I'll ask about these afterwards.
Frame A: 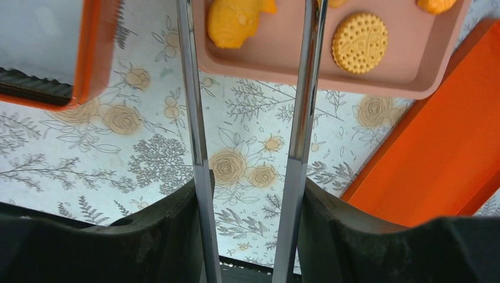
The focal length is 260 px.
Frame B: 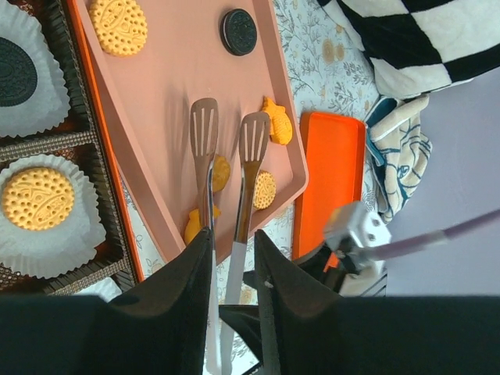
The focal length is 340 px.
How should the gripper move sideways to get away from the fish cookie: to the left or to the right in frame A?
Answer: left
